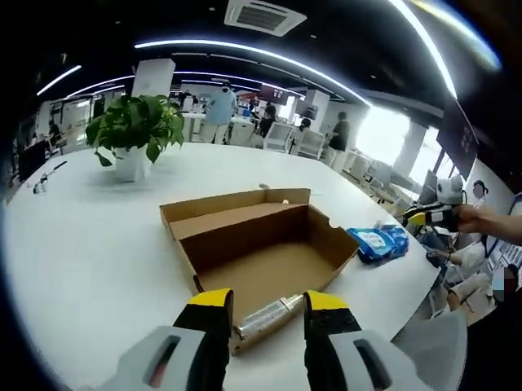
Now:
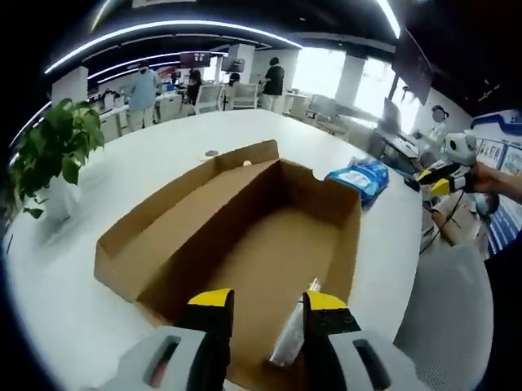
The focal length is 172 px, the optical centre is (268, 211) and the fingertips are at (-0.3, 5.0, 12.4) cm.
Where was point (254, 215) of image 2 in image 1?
[275, 239]
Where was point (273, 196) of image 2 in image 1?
[296, 231]
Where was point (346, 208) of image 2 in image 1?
[345, 255]
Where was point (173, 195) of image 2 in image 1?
[219, 206]
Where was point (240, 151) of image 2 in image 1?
[283, 191]
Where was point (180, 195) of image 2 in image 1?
[225, 208]
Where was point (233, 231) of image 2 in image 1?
[255, 242]
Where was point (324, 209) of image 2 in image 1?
[330, 252]
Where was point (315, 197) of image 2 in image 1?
[325, 240]
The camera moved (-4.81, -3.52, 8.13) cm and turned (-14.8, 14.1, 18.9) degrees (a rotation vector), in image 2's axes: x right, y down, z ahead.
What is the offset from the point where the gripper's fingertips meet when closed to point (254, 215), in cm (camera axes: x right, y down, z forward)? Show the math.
Match in image 1: (275, 239)
Lens distortion: small
With the camera's turn undone = (275, 239) rotated by (14.8, -14.1, -18.9) degrees = (234, 198)
Parallax in x = 234 - 254 = -20 px
Pixels from centre = 234 - 268 = -34 px
Depth = (focal length × move right - pixels from centre × move ahead) / parallax = (172 × (-4.81) - (-34) × 8.13) / (-20) = (-827.32 - (-276.42)) / (-20) = -550.9 / (-20) = 27.5 cm
Right of the camera = (x - centre x) × depth / focal length = (254 - 268) × 27.5 / 172 = -2.2 cm
Down from the camera = (y - centre y) × depth / focal length = (215 - 211) × 27.5 / 172 = 0.6 cm
From the fingertips = (right, down, depth) - fingertips = (-2.2, 0.6, 27.5) - (-0.3, 5.0, 12.4) = (-1.9, -4.4, 15.1) cm
Would closing now pinch that exact spot? no
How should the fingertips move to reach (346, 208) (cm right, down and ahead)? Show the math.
Match in image 1: (345, 255)
Lens distortion: too large to triangulate
Depth by eye ≈ 27.7 cm
Right of the camera ≈ 13.4 cm
Down from the camera ≈ -0.5 cm
From the fingertips = (right, down, depth) - fingertips = (13.4, -0.5, 27.7) - (-0.3, 5.0, 12.4) = (13.7, -5.5, 15.3) cm
Would closing now pinch that exact spot? no
